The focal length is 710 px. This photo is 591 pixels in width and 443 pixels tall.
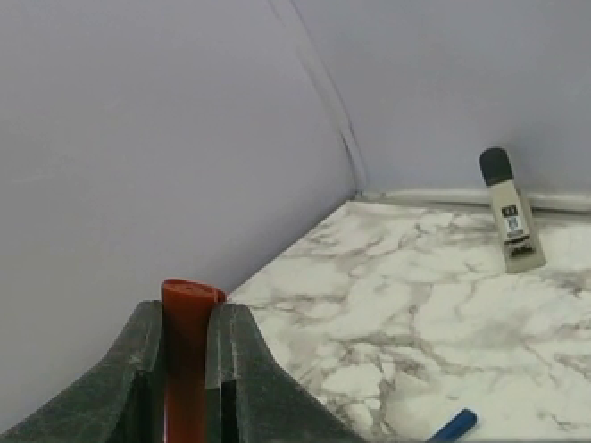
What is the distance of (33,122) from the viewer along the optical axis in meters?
0.697

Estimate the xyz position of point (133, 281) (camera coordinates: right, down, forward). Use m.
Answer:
(-0.184, 0.067, 0.779)

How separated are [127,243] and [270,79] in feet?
0.876

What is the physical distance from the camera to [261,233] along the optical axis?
0.875 meters

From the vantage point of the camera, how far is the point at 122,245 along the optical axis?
76.8 cm

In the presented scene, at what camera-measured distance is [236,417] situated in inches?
3.36

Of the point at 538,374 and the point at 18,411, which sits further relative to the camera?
the point at 18,411

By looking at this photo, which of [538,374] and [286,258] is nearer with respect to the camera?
[538,374]

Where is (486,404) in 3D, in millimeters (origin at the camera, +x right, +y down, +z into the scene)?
(133, 129, 508)

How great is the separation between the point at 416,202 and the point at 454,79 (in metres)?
0.166

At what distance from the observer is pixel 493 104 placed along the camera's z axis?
71.6 centimetres

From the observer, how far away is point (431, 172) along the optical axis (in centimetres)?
84.4

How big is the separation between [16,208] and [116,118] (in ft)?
0.474

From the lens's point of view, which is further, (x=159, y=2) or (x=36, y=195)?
(x=159, y=2)

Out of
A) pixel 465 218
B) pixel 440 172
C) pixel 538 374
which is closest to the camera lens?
pixel 538 374

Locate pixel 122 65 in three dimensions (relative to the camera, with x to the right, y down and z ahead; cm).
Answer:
(-18.8, -16.9, 74.8)

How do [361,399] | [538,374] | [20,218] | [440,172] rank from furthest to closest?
[440,172] → [20,218] → [361,399] → [538,374]

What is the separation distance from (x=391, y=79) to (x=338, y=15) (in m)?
0.095

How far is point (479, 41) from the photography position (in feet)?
2.244

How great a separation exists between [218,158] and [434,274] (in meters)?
0.295

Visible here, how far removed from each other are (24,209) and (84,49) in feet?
0.591

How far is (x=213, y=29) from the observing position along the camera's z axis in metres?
0.809

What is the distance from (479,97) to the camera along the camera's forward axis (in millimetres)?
723
